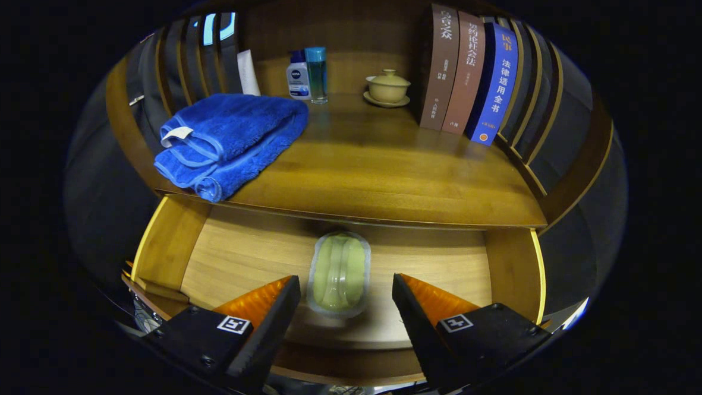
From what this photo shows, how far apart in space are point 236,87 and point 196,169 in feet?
0.958

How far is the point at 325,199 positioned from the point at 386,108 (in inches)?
9.87

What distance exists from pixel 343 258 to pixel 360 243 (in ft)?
0.107

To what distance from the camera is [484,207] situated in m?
0.170

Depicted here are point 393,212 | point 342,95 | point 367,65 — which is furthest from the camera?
point 342,95

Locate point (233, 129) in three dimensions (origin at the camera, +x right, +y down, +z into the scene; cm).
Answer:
(-12.4, -8.3, 16.7)

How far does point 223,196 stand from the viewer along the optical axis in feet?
0.524

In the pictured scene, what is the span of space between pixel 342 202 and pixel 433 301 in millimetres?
119

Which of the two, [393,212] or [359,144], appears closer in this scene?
[393,212]

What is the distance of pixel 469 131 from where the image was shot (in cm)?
25.3

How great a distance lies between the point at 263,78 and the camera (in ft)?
1.128

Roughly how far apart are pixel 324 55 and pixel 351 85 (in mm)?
122

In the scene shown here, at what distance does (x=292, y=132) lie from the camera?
236mm

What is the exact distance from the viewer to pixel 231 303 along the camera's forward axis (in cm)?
8.3

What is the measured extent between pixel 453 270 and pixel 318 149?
25.8cm

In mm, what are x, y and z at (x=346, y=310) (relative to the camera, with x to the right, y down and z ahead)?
(-5, 146, 184)

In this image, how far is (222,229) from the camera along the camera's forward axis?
0.265 meters

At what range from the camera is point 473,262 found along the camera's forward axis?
23.0cm

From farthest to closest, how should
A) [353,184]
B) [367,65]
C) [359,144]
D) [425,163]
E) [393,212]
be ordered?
[367,65] > [359,144] > [425,163] > [353,184] > [393,212]

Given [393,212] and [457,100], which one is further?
[457,100]

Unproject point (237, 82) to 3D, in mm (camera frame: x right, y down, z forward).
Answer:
(-244, -289, 294)

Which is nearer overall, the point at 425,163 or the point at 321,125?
the point at 425,163

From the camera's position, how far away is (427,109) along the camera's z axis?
0.244 meters
